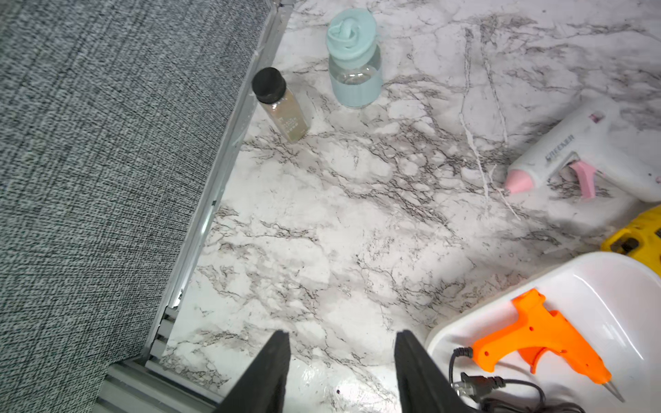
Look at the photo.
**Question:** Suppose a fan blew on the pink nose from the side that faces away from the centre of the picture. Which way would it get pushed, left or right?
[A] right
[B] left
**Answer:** [B]

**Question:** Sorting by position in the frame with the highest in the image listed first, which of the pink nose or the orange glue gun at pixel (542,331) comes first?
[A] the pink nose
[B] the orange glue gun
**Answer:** [A]

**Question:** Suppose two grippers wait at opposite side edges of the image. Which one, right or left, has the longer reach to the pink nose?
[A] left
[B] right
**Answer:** [A]

